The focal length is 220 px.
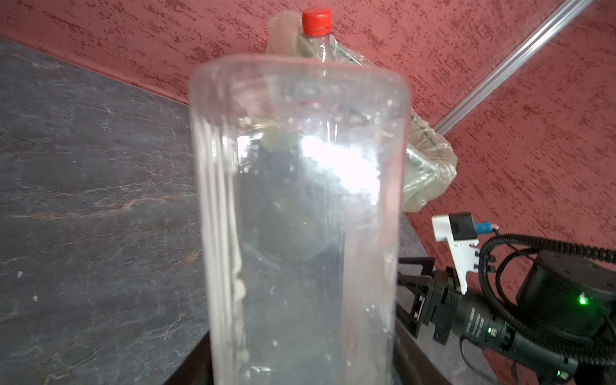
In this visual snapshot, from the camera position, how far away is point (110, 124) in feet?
1.208

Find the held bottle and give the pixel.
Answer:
(300, 217)

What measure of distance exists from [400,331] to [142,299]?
304 millimetres

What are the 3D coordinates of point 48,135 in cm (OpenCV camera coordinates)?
(-36.5, -7.4, 30.7)

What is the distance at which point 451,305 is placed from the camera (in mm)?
250

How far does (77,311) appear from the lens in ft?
0.738

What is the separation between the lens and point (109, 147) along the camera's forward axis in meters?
0.345

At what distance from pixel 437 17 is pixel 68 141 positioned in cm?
76.0

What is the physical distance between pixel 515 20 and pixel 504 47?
0.068m

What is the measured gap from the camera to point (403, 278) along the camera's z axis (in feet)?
0.889

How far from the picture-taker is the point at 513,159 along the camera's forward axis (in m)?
0.635

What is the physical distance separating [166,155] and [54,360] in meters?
0.285

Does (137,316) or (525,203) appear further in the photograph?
(525,203)

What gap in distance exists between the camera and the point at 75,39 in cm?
39.5

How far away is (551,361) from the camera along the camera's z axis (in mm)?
218

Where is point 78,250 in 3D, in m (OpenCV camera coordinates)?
(-0.266, 0.065, 0.253)

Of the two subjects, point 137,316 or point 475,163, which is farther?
point 475,163

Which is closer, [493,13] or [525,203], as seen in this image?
[493,13]

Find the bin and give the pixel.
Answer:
(430,159)
